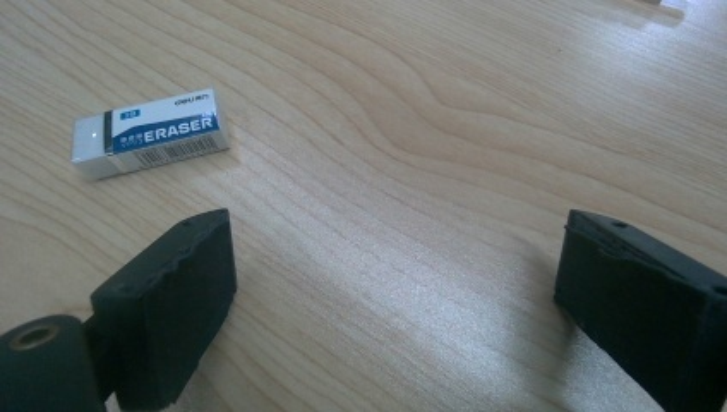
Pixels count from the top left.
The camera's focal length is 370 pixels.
The front-to-back separation from the eraser located at <150, 133> back to the point at <117, 38> is 3.6cm.
The front-to-back separation from the point at <684, 158> back to the point at <76, 43> is 2.5cm.
The front-to-back separation from the point at <189, 239> back to the point at <690, 93> is 6.1cm.
The distance from the camera to the point at <571, 332> is 9.6cm.
The distance from the point at <684, 158> to the eraser located at <150, 133> is 16.9cm.
The point at <415, 387> sits 9.0cm from the camera.
